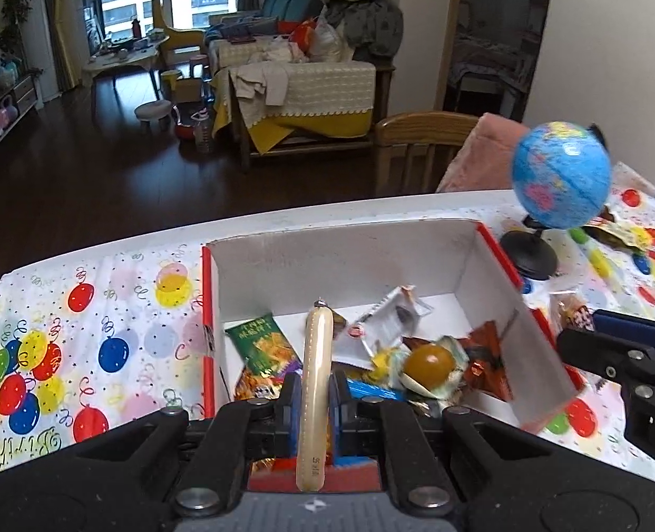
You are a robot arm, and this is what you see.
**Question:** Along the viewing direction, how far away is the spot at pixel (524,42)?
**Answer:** 2.683m

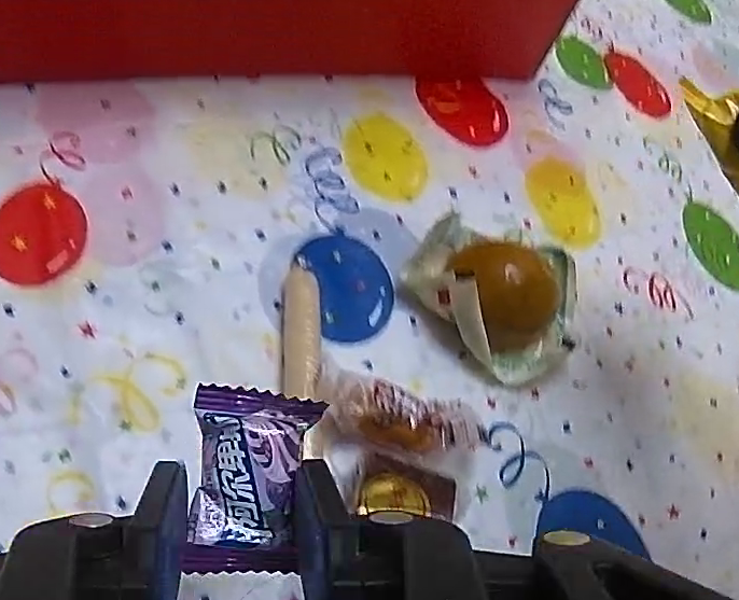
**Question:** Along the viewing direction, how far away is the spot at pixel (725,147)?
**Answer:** 0.213m

